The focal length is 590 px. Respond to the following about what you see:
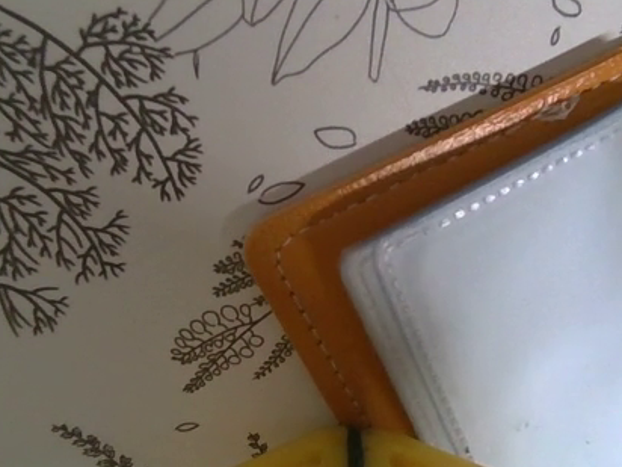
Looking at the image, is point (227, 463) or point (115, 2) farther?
point (227, 463)

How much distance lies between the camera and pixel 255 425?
0.302ft

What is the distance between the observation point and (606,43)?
0.254 feet

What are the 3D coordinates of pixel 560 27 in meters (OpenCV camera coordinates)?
(0.033, -0.027, 0.076)

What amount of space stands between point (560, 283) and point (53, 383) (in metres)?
0.075

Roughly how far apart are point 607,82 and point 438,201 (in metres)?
0.029

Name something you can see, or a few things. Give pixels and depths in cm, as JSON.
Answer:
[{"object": "card holder", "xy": [538, 333], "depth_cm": 8.7}]

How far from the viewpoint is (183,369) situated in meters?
0.087

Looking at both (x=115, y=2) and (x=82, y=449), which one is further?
(x=82, y=449)

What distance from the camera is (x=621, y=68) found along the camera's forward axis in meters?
0.078

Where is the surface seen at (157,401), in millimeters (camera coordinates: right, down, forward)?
(-23, 25, 88)

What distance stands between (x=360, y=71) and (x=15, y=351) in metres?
0.060

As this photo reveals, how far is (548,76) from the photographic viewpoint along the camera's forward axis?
0.257 ft

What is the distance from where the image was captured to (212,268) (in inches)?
3.22

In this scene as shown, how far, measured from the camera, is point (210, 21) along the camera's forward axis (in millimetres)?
71

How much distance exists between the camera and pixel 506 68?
0.253 feet

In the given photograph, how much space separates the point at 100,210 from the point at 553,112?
6.2 centimetres
